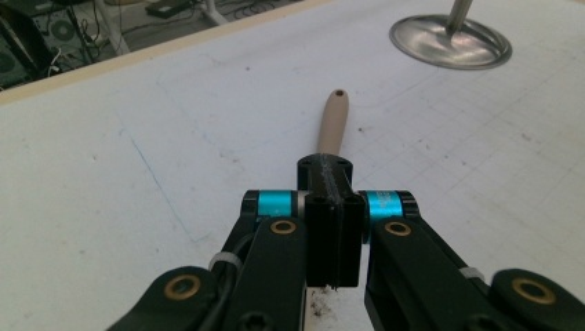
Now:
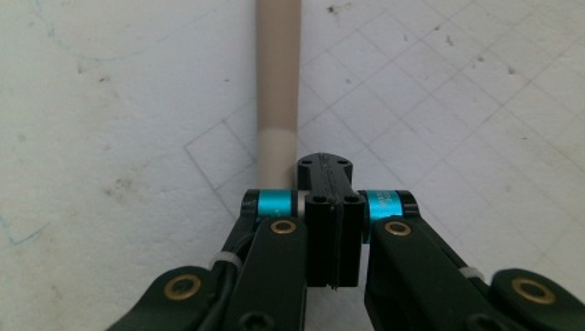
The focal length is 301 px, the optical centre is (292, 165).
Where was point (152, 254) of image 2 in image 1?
hidden
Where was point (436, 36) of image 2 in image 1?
[420, 145]
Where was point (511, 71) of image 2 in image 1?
[464, 163]
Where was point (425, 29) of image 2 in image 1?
[414, 141]
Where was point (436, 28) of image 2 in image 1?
[420, 140]
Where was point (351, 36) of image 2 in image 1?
[372, 143]
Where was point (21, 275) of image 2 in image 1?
[199, 258]
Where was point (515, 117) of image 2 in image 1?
[468, 187]
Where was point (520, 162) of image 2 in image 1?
[474, 209]
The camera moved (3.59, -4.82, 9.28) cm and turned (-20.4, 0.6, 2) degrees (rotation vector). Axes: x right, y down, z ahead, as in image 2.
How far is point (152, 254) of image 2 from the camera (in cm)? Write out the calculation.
Same point in image 1: hidden, so can't triangulate
Estimated depth ~ 10.9 cm
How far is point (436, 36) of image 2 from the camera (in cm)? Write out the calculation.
Same point in image 1: (420, 145)
Lens distortion: small
With the camera's turn undone = (420, 145) rotated by (20.4, -0.6, -2) degrees = (426, 25)
Disparity in y = 25 - 36 = -11 px
Pixels from centre = 25 - 165 = -140 px
Depth = (focal length * move down - pixels from centre * move ahead) / disparity = (301 * (-4.82) - (-140) * 9.28) / (-11) = (-1450.82 - (-1299.2)) / (-11) = -151.62 / (-11) = 13.8 cm
